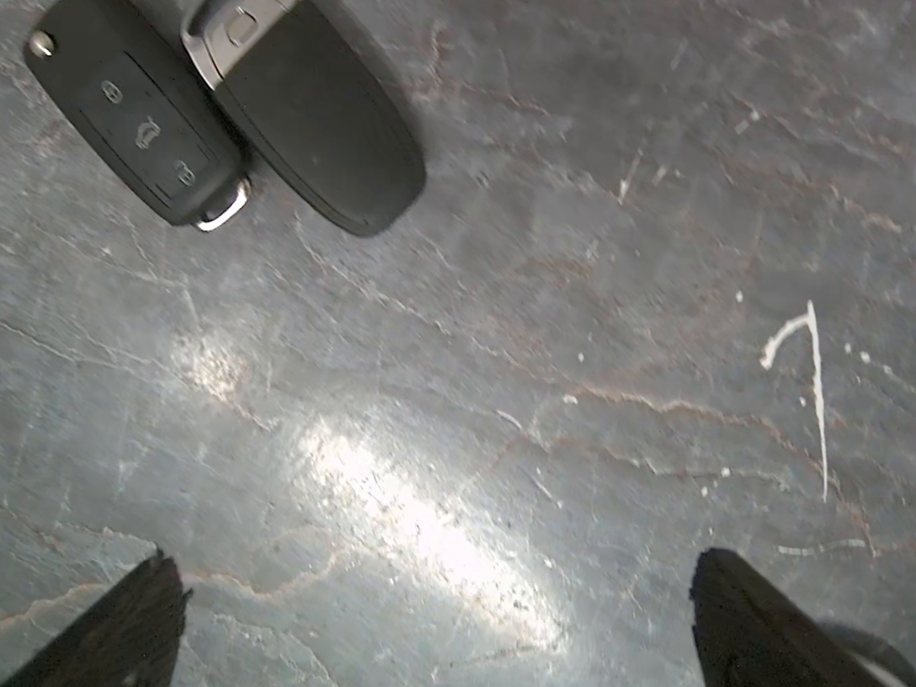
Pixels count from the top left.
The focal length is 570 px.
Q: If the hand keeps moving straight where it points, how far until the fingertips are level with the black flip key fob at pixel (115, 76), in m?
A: 0.099
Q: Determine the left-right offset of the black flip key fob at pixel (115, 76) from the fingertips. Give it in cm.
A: 8.8 left
